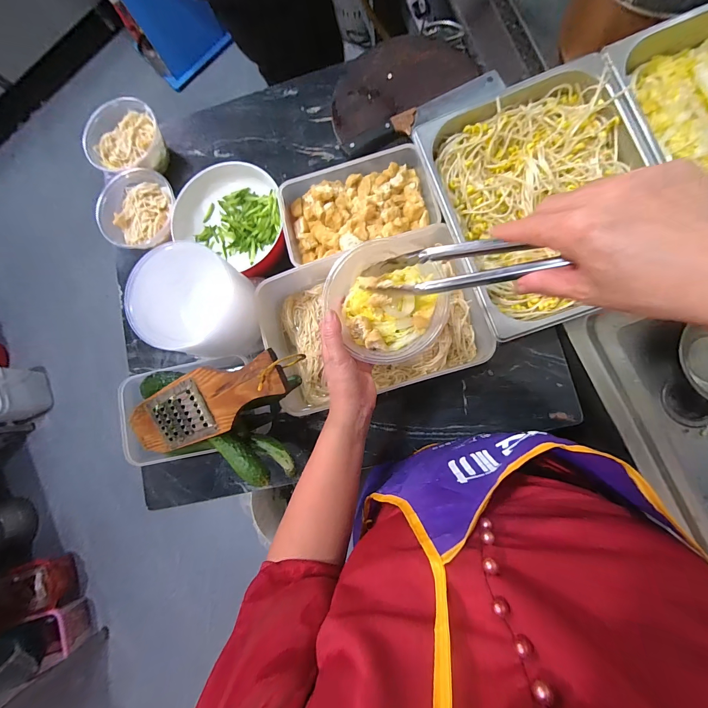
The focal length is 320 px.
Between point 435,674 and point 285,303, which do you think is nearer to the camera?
point 435,674

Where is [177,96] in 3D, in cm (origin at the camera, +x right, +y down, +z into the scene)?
(-111.3, -162.4, 201.4)

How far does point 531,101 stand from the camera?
17.92 inches

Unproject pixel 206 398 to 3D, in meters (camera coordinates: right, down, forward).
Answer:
(-0.182, 0.055, 0.396)

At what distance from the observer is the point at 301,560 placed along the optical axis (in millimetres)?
341

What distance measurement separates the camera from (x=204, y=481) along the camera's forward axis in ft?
1.78

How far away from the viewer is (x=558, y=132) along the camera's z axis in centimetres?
44.4

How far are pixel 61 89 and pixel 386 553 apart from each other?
8.690 ft

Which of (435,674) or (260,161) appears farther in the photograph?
(260,161)

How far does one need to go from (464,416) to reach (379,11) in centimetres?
120.2

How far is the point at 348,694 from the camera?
17.6 centimetres

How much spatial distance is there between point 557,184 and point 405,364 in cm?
32.6

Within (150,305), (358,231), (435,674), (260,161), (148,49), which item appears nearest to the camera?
(435,674)

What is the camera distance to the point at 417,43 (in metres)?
0.56

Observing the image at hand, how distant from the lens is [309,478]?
0.36 m

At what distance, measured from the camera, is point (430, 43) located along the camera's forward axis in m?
0.56

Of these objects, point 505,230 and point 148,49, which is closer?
point 505,230

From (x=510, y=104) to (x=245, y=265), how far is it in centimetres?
47.9

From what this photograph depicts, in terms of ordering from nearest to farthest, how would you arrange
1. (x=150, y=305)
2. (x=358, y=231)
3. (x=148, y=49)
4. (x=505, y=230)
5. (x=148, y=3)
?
(x=505, y=230) → (x=150, y=305) → (x=358, y=231) → (x=148, y=3) → (x=148, y=49)

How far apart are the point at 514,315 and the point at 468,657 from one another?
0.39m

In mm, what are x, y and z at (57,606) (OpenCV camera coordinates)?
(-1222, 1042, 1317)

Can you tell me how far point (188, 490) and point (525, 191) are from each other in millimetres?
709

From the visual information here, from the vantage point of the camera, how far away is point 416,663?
0.18m
